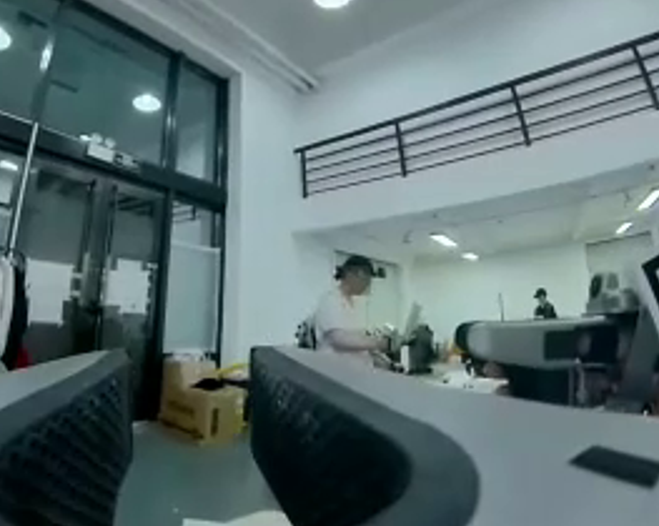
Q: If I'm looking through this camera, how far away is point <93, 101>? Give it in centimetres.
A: 335.3
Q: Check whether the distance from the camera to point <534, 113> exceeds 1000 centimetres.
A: no
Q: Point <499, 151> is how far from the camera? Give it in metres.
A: 4.843
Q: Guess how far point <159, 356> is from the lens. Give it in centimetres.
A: 394.6
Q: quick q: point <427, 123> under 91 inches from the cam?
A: no
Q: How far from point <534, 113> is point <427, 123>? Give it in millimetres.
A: 1400
